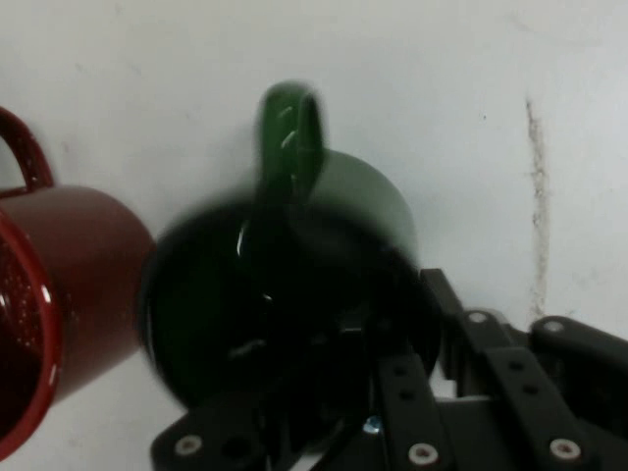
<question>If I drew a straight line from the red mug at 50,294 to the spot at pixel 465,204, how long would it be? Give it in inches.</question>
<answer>roughly 6.1 inches</answer>
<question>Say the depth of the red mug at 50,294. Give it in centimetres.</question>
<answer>I'd estimate 18.3 centimetres.</answer>
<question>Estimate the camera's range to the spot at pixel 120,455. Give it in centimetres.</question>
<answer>The depth is 27.8 centimetres.</answer>
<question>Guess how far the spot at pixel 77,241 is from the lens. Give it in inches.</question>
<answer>The spot at pixel 77,241 sits about 8.4 inches away.</answer>
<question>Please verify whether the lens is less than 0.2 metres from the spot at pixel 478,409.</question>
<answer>yes</answer>
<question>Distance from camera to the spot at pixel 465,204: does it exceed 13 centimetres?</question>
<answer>yes</answer>
